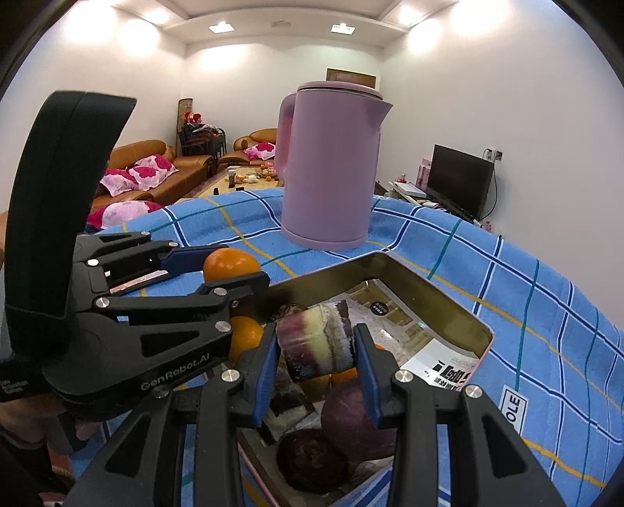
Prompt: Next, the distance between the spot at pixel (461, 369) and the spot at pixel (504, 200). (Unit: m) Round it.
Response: 1.7 meters

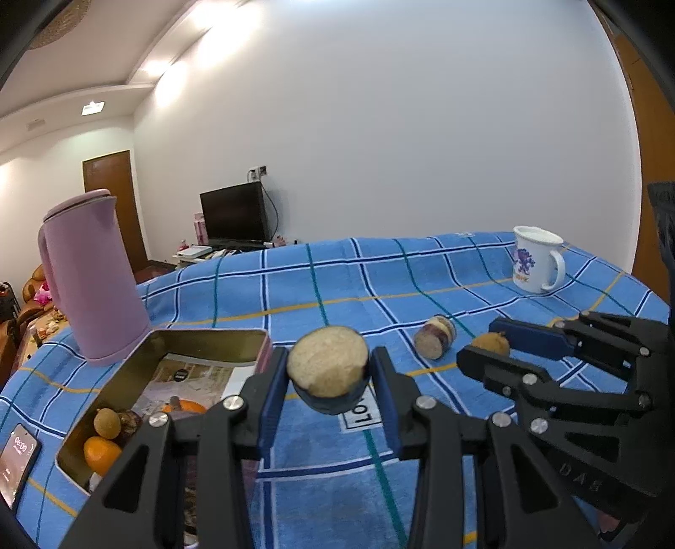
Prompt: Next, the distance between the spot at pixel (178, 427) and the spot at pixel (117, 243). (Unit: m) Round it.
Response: 0.3 meters

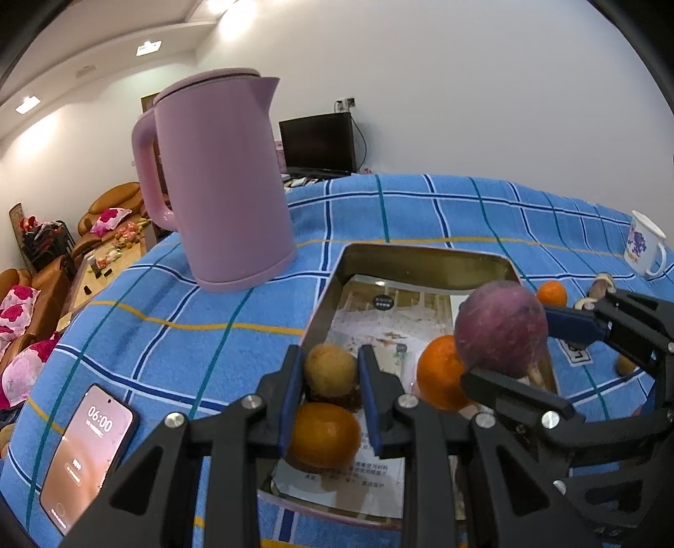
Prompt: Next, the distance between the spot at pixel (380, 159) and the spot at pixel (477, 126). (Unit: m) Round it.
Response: 0.7 meters

